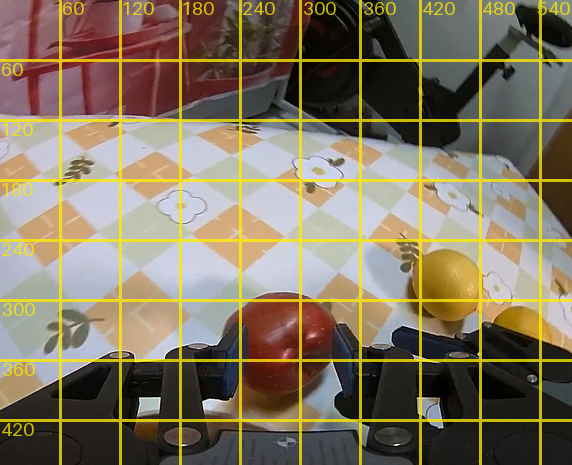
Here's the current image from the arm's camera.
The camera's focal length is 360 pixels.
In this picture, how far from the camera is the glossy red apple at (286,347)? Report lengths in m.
0.181 m
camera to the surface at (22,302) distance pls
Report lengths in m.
0.205 m
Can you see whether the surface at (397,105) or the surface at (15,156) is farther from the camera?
The surface at (397,105)
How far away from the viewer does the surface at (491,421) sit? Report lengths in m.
0.057 m
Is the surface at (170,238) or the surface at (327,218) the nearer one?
The surface at (170,238)
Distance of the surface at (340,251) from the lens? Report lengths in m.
0.311 m
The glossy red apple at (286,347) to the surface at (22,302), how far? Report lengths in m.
0.193 m
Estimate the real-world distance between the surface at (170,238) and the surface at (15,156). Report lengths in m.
0.218 m
